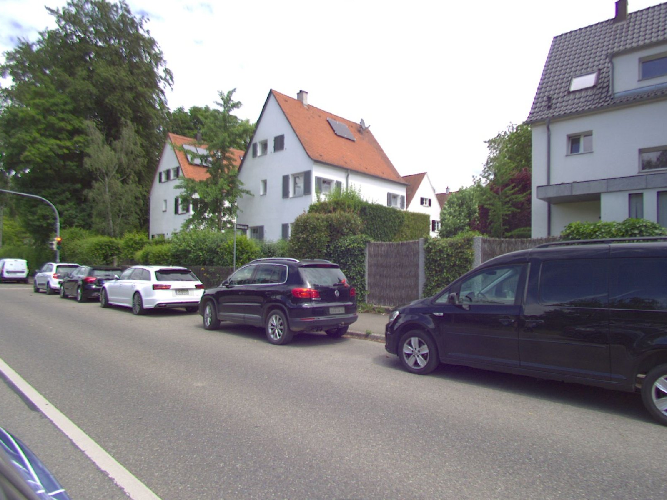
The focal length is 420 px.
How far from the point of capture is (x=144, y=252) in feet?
77.6

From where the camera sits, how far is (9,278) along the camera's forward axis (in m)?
31.3

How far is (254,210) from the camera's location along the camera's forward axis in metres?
27.2

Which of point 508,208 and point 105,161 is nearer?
point 508,208

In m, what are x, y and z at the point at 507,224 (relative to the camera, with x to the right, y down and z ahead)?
(10.33, -1.48, 24.22)

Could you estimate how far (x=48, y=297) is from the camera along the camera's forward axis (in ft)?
66.4

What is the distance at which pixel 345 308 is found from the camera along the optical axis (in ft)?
27.0

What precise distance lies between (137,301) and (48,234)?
95.3 feet

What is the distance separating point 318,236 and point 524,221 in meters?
15.4

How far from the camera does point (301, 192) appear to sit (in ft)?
80.0

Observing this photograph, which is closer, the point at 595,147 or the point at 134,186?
the point at 595,147

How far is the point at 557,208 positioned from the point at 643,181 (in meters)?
3.59

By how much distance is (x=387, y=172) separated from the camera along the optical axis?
2953 centimetres

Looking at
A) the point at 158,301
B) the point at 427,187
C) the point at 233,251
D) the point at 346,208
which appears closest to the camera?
the point at 158,301

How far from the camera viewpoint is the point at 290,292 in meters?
7.83

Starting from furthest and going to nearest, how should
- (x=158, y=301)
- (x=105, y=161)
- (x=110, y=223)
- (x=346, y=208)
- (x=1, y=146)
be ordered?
1. (x=1, y=146)
2. (x=110, y=223)
3. (x=105, y=161)
4. (x=346, y=208)
5. (x=158, y=301)

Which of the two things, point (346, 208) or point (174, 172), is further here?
point (174, 172)

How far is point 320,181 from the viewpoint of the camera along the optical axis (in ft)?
77.7

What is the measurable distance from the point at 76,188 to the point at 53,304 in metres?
23.7

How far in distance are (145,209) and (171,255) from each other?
20550 millimetres

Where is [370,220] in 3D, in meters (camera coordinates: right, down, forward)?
(1.31, -1.02, 14.53)

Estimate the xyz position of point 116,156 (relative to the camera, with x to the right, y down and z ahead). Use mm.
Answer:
(-17632, -7373, 34643)

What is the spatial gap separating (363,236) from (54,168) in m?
32.2
